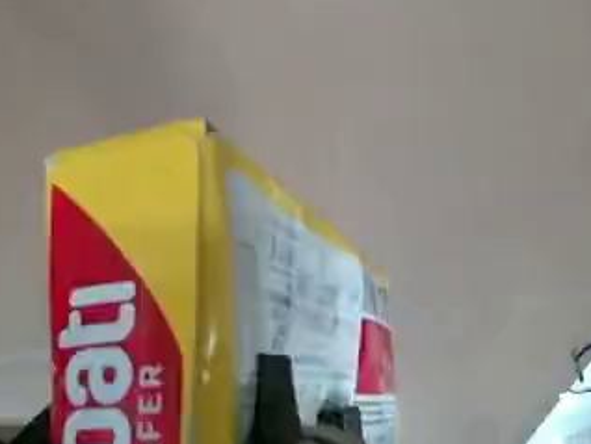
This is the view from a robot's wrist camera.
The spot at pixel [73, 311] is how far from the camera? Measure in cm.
Approximately 11.6 cm.

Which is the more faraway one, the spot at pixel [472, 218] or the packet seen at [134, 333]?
the spot at pixel [472, 218]

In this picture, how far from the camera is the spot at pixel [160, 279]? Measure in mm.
The camera is 113 mm from the spot at pixel [160, 279].

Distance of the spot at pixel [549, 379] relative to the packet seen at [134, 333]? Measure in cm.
114.0 cm or so.

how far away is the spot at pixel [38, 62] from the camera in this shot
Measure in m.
Maybe 0.485 m.

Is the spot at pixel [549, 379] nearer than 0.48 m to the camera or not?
no

